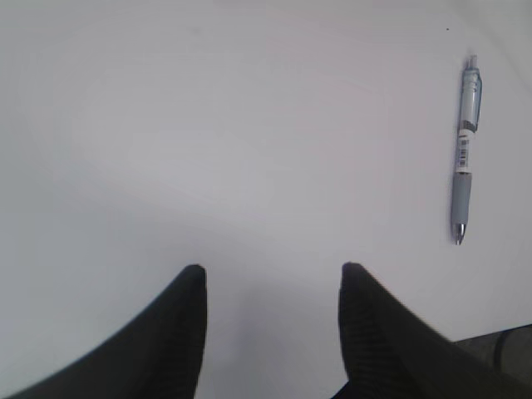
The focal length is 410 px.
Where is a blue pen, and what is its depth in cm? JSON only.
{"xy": [465, 159], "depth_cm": 31.3}
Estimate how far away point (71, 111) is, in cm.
28.6
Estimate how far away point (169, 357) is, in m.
0.08
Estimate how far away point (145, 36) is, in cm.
29.6
